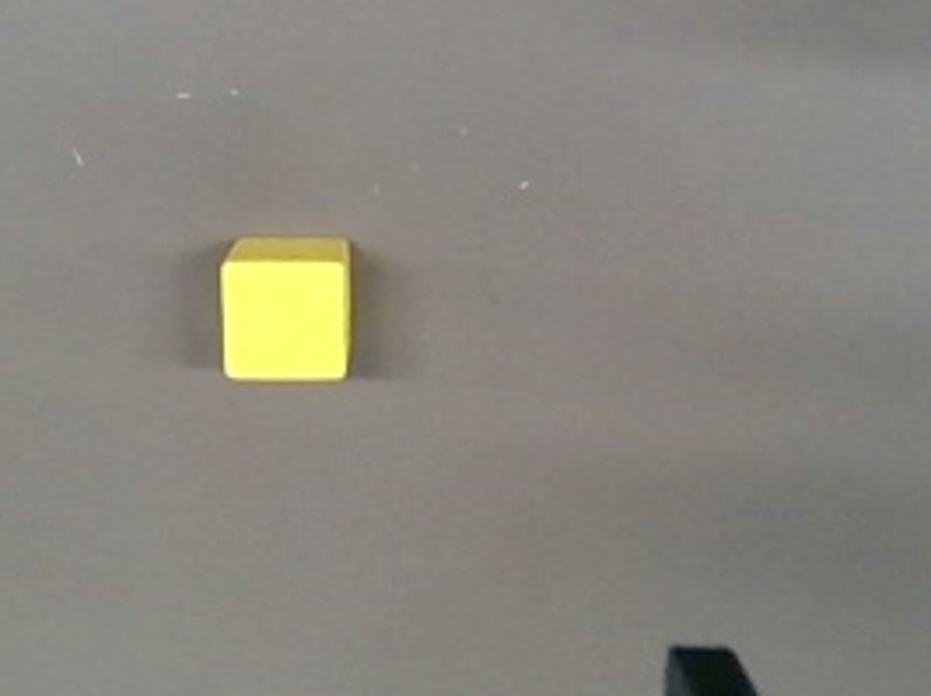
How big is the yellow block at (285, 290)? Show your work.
Real size ≈ 5.8 cm
Endpoints: (285, 239), (285, 379)
Size in pixels = 379 - 239 = 140 px
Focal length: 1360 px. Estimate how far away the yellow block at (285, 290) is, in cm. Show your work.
Distance = focal length · real size / size in pixels = 1360 · 5.8 / 140 = 56.3 cm
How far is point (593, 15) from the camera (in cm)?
57.5
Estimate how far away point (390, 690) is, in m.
0.628
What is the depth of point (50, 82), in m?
0.585
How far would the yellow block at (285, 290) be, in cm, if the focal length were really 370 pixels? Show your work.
Distance = focal length · real size / size in pixels = 370 · 5.8 / 140 = 15.3 cm
